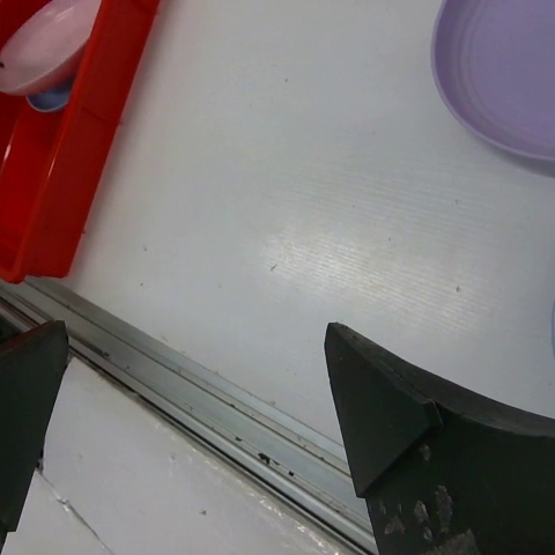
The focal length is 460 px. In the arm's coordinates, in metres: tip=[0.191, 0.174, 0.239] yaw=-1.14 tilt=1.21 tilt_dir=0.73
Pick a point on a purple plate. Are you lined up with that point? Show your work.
Purple plate: at (500, 51)
Where the gripper would land if lowered vertically: (397, 360)
Offset right in the picture ≈ 0.089 m
Offset up in the picture ≈ 0.210 m
Picture right, in the arm's axes = (cos(yaw), sin(yaw)) = (cos(-1.14), sin(-1.14)) = (0.418, -0.909)
Picture up, in the arm's axes = (-sin(yaw), cos(yaw)) = (0.909, 0.418)
Move = offset right · picture right + offset up · picture up = 0.089 · (0.418, -0.909) + 0.210 · (0.909, 0.418) = (0.228, 0.007) m
Target = tip + move = (0.191, 0.174) + (0.228, 0.007) = (0.419, 0.181) m
Distance to move = √(0.228² + 0.007²) = 0.228 m
Lined up (within 0.02 m)? 0.228 ≥ 0.02, so no
